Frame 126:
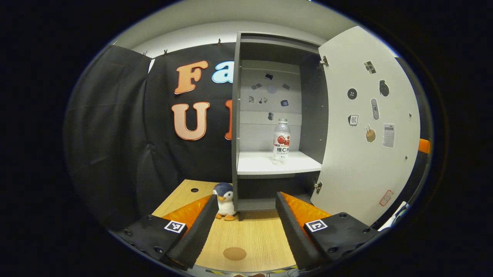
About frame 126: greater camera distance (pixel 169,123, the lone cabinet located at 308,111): Pixel 169,123
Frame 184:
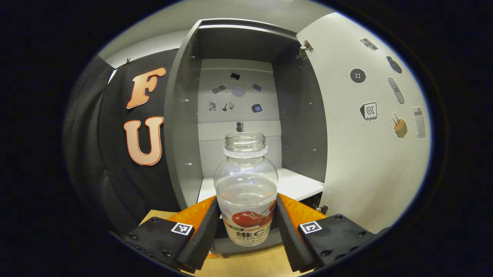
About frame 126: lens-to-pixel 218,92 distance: 81.2 cm
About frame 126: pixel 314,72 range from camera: 44.4 cm
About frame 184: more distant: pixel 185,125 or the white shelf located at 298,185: The white shelf located at 298,185
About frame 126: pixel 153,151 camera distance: 81.8 cm
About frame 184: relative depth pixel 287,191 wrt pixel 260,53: -15.5 cm
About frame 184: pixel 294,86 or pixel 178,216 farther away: Pixel 294,86
